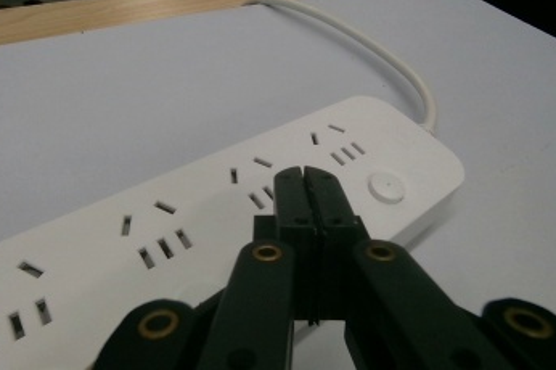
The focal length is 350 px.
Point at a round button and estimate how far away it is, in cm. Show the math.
Position in the image: (388, 185)
Endpoints: (368, 188), (404, 188)
Size in the image = 404 − 368 = 36 px
Physical size ≈ 1.5 cm
Depth = focal length × physical size / size in the image = 350 × 1.5 / 36 = 14.6 cm
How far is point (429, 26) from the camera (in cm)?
31.7
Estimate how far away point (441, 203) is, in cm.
14.3
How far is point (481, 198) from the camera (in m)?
0.185
